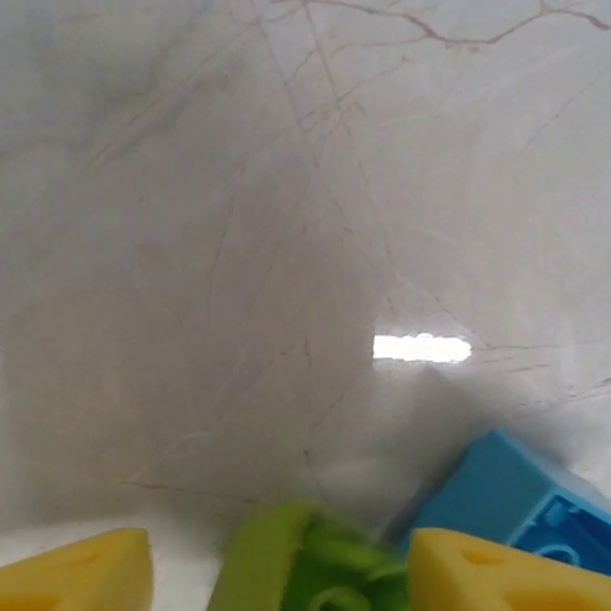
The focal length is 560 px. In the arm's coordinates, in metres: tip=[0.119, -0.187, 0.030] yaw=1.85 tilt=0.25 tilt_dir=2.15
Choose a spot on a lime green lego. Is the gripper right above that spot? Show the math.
Lime green lego: at (305, 608)
Going straight down, the gripper lands at: (279, 557)
Offset right in the image ≈ 0.002 m
Offset up in the image ≈ -0.006 m
Image right, in the arm's axes = (cos(yaw), sin(yaw)) = (cos(1.85), sin(1.85)) = (-0.276, 0.961)
Image up, in the arm's axes = (-sin(yaw), cos(yaw)) = (-0.961, -0.276)
Move = offset right · image right + offset up · image up = 0.002 · (-0.276, 0.961) + (-0.006) · (-0.961, -0.276) = (0.005, 0.004) m
Goal = tip + move = (0.119, -0.187) + (0.005, 0.004) = (0.124, -0.183) m
Length of the move = √(0.005² + 0.004²) = 0.006 m
Lined up (within 0.02 m)? 0.006 < 0.02, so yes
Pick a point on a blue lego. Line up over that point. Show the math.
Blue lego: at (534, 508)
Going straight down, the gripper lands at: (279, 557)
Offset right in the image ≈ 0.046 m
Offset up in the image ≈ 0.002 m
Image right, in the arm's axes = (cos(yaw), sin(yaw)) = (cos(1.85), sin(1.85)) = (-0.276, 0.961)
Image up, in the arm's axes = (-sin(yaw), cos(yaw)) = (-0.961, -0.276)
Move = offset right · image right + offset up · image up = 0.046 · (-0.276, 0.961) + 0.002 · (-0.961, -0.276) = (-0.015, 0.044) m
Goal = tip + move = (0.119, -0.187) + (-0.015, 0.044) = (0.104, -0.143) m
Length of the move = √((-0.015)² + 0.044²) = 0.046 m
Lined up before moving (within 0.02 m)? 0.046 ≥ 0.02, so no
